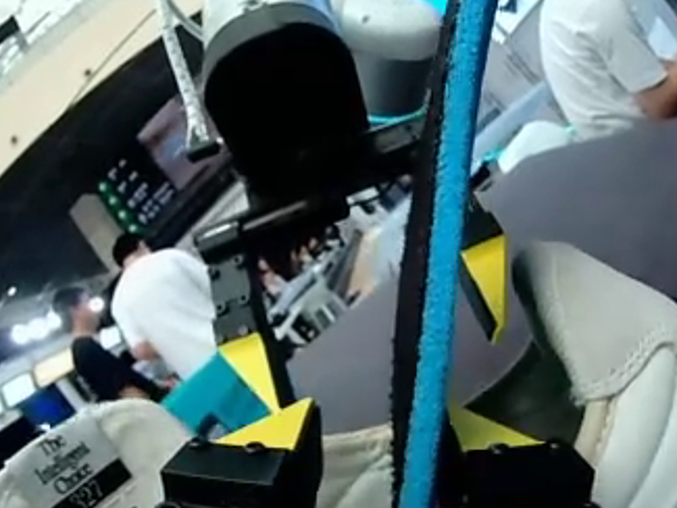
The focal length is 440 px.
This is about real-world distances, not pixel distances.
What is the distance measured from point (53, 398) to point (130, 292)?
5.03 m

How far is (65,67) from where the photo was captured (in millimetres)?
4385

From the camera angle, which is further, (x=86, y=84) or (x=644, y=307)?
(x=86, y=84)

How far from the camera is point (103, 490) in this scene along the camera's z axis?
0.376 feet

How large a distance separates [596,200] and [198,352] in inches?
64.28

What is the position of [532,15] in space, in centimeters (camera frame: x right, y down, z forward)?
(166.1, -209.0, 317.9)

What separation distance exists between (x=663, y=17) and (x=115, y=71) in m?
5.72

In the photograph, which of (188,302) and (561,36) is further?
(188,302)

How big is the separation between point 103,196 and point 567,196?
6.65 meters

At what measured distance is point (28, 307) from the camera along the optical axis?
516.9cm

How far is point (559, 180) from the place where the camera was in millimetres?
576

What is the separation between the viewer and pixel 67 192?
18.381 feet

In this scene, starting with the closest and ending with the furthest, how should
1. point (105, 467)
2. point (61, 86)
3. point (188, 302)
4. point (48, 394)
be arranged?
point (105, 467) < point (188, 302) < point (61, 86) < point (48, 394)

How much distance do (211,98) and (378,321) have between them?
0.59 m

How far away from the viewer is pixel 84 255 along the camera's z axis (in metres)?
5.87

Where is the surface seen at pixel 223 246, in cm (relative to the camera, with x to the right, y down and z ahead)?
(-5.4, -0.3, 20.2)

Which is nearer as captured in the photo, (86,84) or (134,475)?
(134,475)

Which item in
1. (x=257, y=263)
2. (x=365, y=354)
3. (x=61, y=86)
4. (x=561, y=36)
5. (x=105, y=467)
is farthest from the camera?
(x=61, y=86)

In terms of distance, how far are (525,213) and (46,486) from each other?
1.979 ft

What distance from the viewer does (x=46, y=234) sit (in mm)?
5619

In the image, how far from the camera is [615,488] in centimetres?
6.9

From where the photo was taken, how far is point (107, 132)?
551.3 centimetres

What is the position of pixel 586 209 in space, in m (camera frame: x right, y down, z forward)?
(0.262, -0.046, 0.413)
